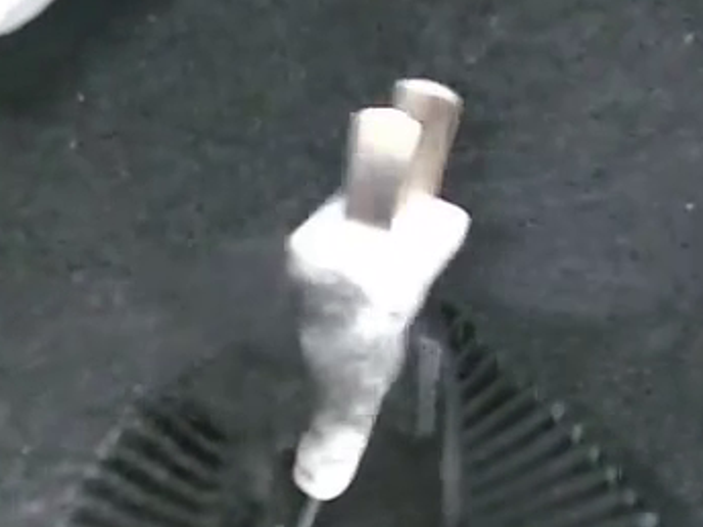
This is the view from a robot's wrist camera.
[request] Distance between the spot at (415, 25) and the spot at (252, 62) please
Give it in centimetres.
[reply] 2.0 centimetres
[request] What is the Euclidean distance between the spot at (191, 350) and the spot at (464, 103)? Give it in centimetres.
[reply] 4.8 centimetres
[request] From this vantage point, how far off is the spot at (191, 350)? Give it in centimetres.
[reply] 12.4 centimetres
